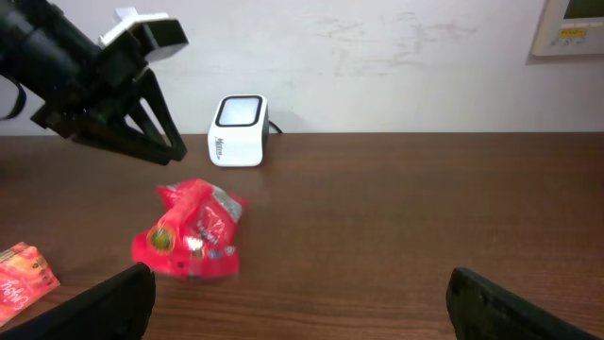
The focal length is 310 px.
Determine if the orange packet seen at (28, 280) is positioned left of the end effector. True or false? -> true
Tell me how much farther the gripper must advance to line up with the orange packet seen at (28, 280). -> roughly 14.1 centimeters
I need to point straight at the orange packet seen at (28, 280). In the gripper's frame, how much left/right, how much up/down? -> 25.4 centimeters left; 14.1 centimeters down
